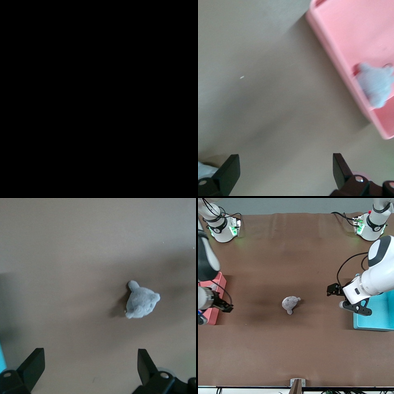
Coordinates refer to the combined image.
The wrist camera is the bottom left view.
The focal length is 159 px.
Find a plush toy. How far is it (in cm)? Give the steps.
Position in the image: (142, 303)
Edges: (141, 317), (144, 287)
Size in pixels = √((144 - 141)² + (317 - 287)²) = 30 px
Real size ≈ 8.7 cm
Distance from the camera = focal length × real size / size in pixels = 159 × 8.7 / 30 = 46.1 cm
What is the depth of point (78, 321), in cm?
45.2
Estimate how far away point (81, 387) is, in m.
0.492
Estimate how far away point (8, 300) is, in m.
0.379
